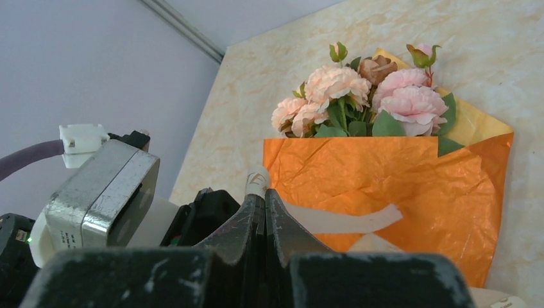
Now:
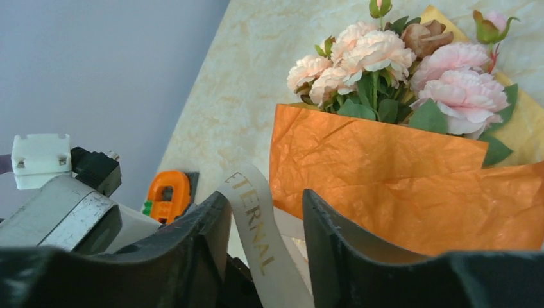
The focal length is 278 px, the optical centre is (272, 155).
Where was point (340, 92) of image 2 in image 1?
[316, 122]
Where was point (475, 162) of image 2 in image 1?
[431, 155]
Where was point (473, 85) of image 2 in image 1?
[414, 95]
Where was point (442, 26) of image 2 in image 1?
[388, 59]
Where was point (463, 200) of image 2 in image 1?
[430, 189]
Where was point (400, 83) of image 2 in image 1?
[364, 107]
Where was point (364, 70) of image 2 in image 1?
[330, 99]
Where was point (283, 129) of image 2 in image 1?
[271, 159]
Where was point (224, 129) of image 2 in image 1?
[220, 175]
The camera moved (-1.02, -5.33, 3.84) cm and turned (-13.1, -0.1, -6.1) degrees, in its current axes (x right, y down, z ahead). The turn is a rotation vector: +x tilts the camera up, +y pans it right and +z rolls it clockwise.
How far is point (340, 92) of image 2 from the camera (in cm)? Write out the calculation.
Same point in image 1: (316, 122)
Lens distortion: small
With the camera's turn undone = (316, 122) rotated by (13.1, 0.1, 6.1) degrees = (326, 60)
Disparity in y = 60 - 92 = -32 px
Pixels from centre = 60 - 155 = -95 px
Depth = (focal length × move down - pixels from centre × move ahead) / disparity = (278 × (-5.33) - (-95) × 3.84) / (-32) = (-1481.74 - (-364.8)) / (-32) = -1116.94 / (-32) = 34.9 cm
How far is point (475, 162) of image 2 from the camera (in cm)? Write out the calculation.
Same point in image 1: (431, 155)
Lens distortion: small
With the camera's turn undone = (431, 155) rotated by (13.1, 0.1, 6.1) degrees = (437, 108)
Disparity in y = 108 - 162 = -54 px
Pixels from centre = 108 - 155 = -47 px
Depth = (focal length × move down - pixels from centre × move ahead) / disparity = (278 × (-5.33) - (-47) × 3.84) / (-54) = (-1481.74 - (-180.48)) / (-54) = -1301.26 / (-54) = 24.1 cm
